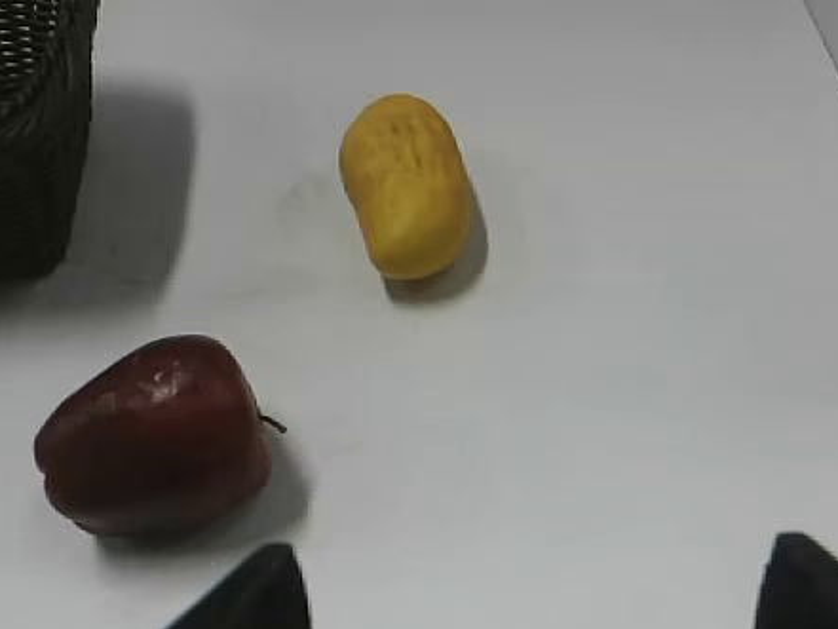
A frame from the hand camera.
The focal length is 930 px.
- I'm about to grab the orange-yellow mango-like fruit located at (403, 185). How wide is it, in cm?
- In reality, the orange-yellow mango-like fruit located at (403, 185) is 6.0 centimeters wide.
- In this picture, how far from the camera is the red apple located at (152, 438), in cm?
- The estimated depth of the red apple located at (152, 438) from the camera is 35.2 centimeters.
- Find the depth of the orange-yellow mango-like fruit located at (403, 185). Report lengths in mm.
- The camera is separated from the orange-yellow mango-like fruit located at (403, 185) by 468 millimeters.
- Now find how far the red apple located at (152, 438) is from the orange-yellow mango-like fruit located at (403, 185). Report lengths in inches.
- A straight line from the orange-yellow mango-like fruit located at (403, 185) to the red apple located at (152, 438) would be 7.3 inches long.
